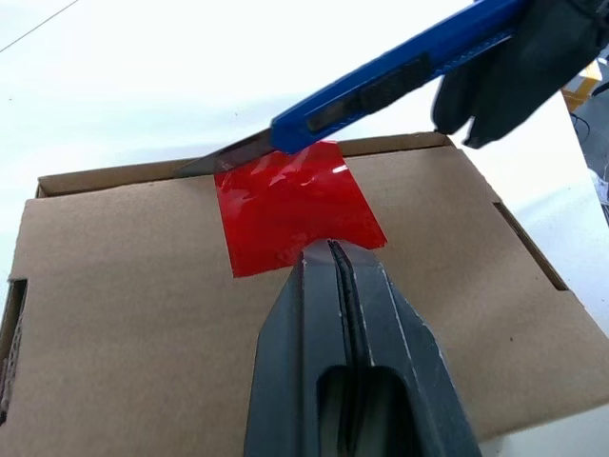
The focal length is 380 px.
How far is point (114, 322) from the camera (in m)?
0.088
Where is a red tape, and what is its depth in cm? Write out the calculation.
Location: (282, 202)
Endpoints: (223, 222), (360, 192)
Size in pixels = sqrt((360 - 223)^2 + (222 - 192)^2) = 140 px
True size: about 4.5 cm
Depth = focal length * true size / size in pixels = 380 * 4.5 / 140 = 12.2 cm
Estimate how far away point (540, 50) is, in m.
0.106
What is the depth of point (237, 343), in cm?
8.8
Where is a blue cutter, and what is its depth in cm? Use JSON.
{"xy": [485, 24], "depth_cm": 10.2}
